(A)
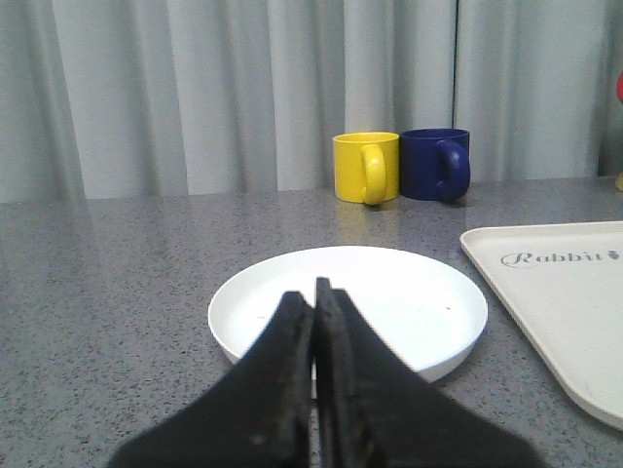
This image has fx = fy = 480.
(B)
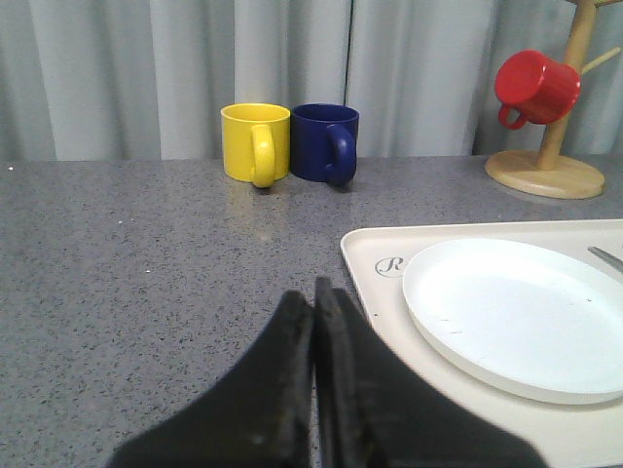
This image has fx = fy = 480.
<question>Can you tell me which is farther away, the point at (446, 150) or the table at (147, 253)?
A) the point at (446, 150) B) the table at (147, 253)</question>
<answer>A) the point at (446, 150)</answer>
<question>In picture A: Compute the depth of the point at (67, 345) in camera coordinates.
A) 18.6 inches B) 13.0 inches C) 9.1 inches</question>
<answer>B) 13.0 inches</answer>
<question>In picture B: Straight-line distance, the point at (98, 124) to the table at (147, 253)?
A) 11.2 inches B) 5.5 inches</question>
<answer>A) 11.2 inches</answer>
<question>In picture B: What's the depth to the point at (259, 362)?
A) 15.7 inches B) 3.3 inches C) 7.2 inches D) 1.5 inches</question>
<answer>B) 3.3 inches</answer>
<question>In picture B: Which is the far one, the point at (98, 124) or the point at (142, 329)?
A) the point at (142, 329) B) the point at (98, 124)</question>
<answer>B) the point at (98, 124)</answer>
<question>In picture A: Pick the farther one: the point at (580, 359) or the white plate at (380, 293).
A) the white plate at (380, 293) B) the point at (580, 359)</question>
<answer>A) the white plate at (380, 293)</answer>
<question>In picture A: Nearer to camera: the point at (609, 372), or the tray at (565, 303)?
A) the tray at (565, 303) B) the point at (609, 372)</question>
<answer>B) the point at (609, 372)</answer>
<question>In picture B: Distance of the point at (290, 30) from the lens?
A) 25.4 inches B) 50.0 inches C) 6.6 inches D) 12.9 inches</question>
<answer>A) 25.4 inches</answer>
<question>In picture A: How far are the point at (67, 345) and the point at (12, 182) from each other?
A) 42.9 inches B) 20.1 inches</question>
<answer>B) 20.1 inches</answer>
